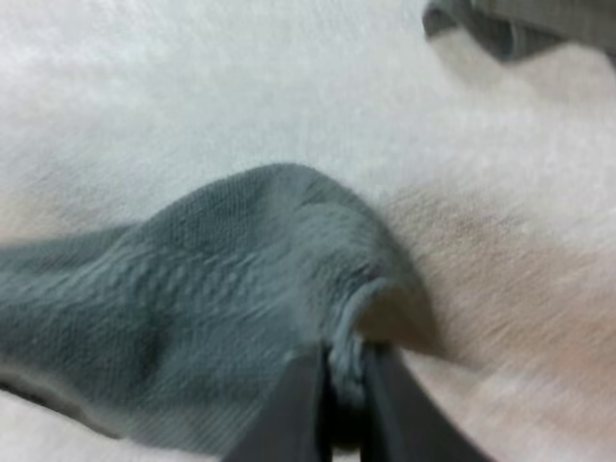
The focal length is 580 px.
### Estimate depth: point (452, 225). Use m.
Its depth is about 0.378 m.

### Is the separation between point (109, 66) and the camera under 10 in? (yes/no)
No.

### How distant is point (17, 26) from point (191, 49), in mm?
approx 200 mm

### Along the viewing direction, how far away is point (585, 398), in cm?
33.4 cm or so.

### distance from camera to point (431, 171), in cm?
I'd estimate 38.9 cm.

